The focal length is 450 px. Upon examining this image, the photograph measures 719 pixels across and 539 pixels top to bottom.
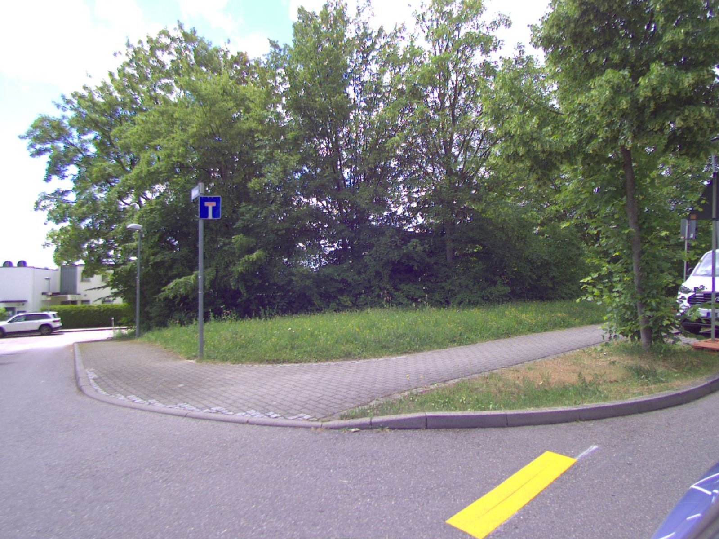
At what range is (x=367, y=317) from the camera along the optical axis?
1076 centimetres

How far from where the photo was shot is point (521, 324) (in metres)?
10.3

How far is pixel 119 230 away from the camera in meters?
17.9

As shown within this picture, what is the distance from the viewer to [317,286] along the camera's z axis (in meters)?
16.9

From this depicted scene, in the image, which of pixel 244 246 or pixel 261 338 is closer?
pixel 261 338

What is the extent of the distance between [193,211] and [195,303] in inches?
132

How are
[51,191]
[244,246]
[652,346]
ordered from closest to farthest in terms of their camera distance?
[652,346]
[244,246]
[51,191]

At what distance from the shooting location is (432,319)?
33.2 ft

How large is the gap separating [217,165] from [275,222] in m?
4.76

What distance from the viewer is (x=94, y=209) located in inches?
701

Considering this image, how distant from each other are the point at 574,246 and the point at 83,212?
19.8m

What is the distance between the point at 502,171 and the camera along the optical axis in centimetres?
1760

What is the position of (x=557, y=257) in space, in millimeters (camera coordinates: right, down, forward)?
(8157, -490, 18615)

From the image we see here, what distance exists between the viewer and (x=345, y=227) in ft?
58.6

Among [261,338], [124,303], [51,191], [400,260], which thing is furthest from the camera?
[124,303]

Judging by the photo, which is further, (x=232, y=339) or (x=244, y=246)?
(x=244, y=246)

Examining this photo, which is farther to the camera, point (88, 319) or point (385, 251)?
point (88, 319)

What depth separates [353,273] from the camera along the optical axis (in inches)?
692

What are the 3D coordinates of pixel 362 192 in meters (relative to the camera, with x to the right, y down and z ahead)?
(0.10, -2.69, 16.08)

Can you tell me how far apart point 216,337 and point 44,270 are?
142 feet

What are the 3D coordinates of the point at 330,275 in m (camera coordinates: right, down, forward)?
(-1.08, 0.22, 16.78)

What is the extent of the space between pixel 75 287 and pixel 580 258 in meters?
45.9

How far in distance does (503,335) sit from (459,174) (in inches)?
370
